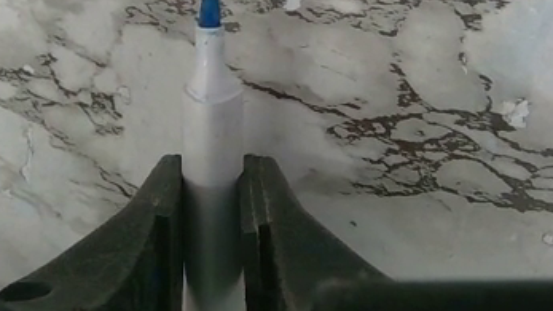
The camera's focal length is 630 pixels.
How far ahead of the fingertips is the blue cap at column 209, row 19, measured along the gripper's pointing direction? Measure in cm.

1.1cm

Follow the gripper's pointing line: does it get within 5cm of the blue cap at column 209, row 19?

yes

Looking at this photo, what's the depth of the white pen at column 214, row 94? Measure in cm.

12.4cm

